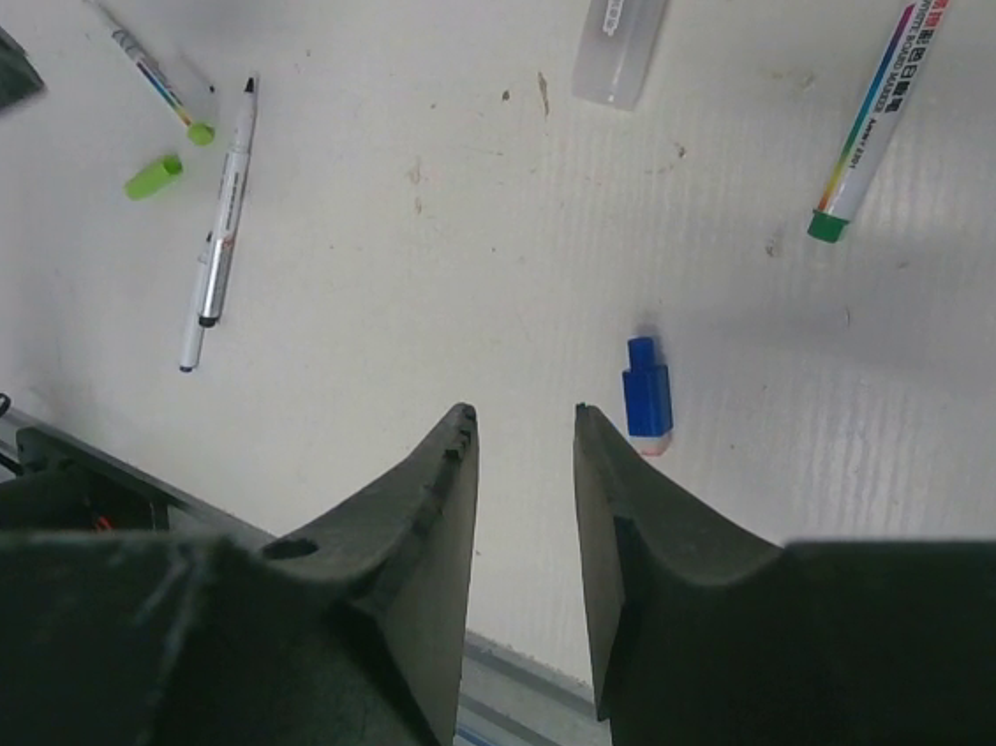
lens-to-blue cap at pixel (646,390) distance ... 23.1 cm.
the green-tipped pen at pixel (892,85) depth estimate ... 18.0 cm.
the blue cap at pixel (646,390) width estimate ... 1.5 cm.
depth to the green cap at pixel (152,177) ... 37.3 cm.
